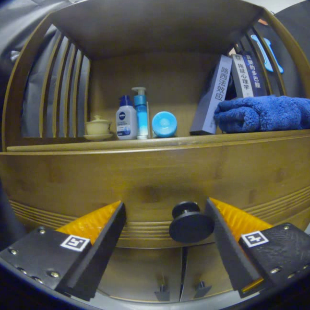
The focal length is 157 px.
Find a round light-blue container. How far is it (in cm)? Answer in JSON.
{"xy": [164, 124], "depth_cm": 18.6}
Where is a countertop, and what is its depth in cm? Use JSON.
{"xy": [161, 142], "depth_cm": 14.8}
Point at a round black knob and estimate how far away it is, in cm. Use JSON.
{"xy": [191, 223], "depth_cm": 10.7}
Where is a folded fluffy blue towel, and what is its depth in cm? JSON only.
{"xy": [268, 114], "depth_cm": 16.1}
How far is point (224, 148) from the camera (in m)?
0.138
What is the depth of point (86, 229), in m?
0.084
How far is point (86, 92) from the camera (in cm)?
46.7
